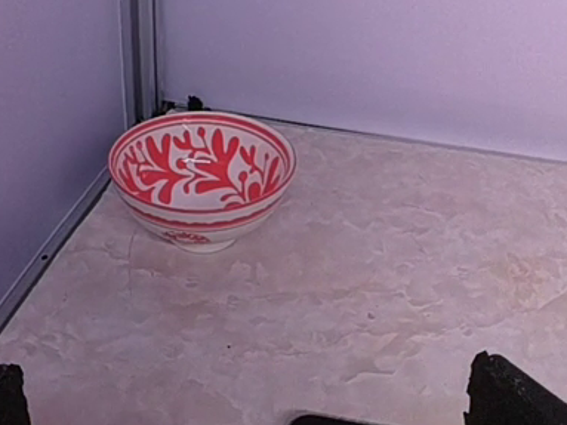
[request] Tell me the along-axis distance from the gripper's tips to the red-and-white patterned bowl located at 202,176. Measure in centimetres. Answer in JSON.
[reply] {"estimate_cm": 25.4}
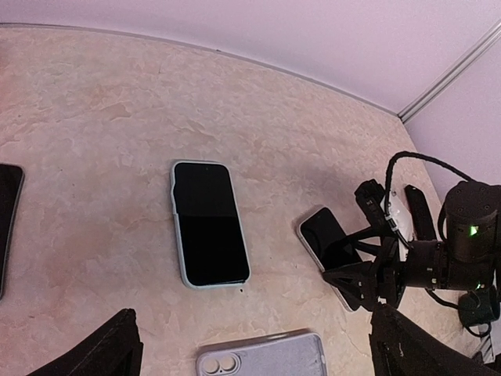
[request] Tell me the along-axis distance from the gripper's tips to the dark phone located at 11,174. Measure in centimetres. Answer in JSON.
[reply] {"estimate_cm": 14.2}
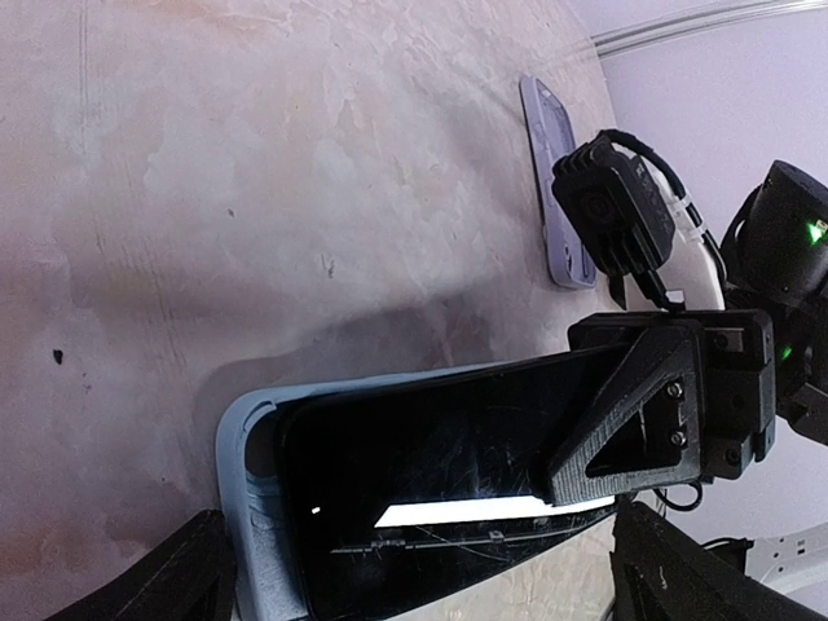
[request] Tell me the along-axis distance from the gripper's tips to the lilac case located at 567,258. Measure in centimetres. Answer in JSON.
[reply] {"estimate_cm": 21.5}
